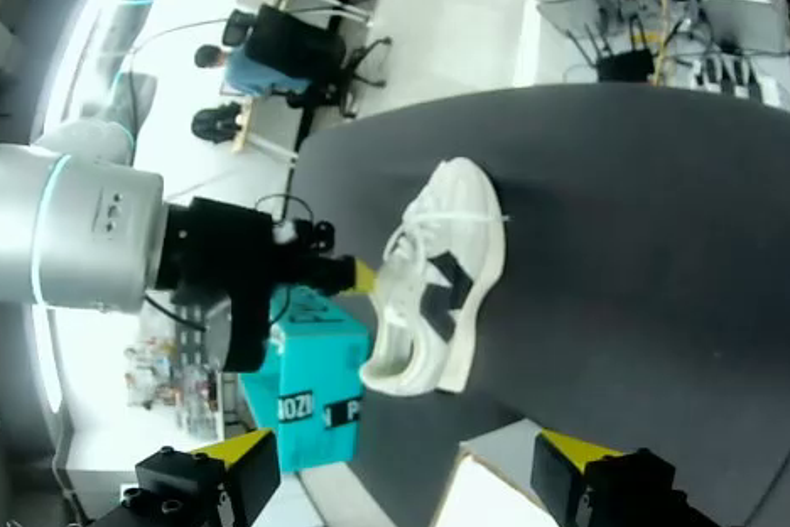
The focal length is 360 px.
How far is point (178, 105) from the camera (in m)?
2.287
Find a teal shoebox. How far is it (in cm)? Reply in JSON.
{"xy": [303, 394], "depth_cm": 56.5}
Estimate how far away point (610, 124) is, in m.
0.277
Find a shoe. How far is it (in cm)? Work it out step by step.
Pixel: (443, 266)
Opposite edges: (400, 394), (475, 165)
Size in pixels = sqrt((475 - 400)^2 + (394 - 165)^2) = 241 px
Physical size ≈ 27.5 cm
Depth = focal length * physical size / size in pixels = 360 * 27.5 / 241 = 41.1 cm
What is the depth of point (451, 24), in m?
1.499
